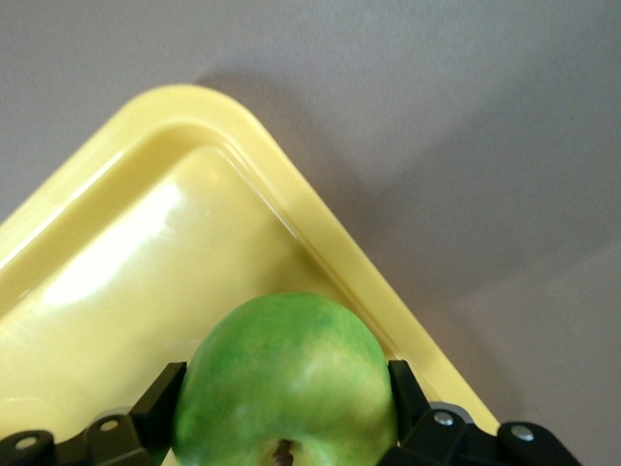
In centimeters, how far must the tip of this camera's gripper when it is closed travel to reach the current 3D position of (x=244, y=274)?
5.0

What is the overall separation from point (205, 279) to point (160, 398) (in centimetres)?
6.8

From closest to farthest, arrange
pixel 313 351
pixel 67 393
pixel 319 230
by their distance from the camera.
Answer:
pixel 313 351
pixel 319 230
pixel 67 393

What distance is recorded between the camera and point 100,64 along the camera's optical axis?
16.2 cm

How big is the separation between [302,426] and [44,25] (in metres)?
0.189

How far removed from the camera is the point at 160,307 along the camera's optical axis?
18.9cm

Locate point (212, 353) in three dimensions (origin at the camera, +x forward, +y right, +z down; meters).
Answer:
(0.121, -0.032, 0.039)

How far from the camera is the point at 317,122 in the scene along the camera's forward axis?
0.552 feet

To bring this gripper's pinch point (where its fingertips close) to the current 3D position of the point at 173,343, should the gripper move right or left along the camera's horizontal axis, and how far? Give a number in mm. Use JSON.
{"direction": "left", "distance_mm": 62}

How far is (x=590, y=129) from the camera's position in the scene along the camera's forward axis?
0.167 metres

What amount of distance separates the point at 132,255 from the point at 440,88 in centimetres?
16.2

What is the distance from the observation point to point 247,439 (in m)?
0.110

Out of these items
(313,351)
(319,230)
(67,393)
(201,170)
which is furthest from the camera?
(67,393)

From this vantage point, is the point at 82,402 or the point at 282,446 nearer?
the point at 282,446

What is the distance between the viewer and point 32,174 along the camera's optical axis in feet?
0.581

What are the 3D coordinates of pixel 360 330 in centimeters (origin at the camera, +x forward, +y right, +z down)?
(13.3, 1.7, 3.4)

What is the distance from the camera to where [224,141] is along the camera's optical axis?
0.471 ft

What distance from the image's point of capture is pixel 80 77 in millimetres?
164

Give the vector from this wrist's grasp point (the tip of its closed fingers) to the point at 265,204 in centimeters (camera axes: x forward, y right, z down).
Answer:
(0.7, -1.1, -7.3)

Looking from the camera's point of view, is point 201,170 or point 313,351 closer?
point 313,351

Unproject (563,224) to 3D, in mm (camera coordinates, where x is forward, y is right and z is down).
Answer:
(181, 122, -5)

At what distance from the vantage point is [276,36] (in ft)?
0.519

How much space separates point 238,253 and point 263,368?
7.7 centimetres

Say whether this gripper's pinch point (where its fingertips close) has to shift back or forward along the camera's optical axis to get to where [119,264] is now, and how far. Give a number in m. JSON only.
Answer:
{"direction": "forward", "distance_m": 0.019}

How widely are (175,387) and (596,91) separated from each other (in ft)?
0.696

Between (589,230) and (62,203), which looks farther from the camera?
(589,230)

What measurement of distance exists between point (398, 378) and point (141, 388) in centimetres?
14.8
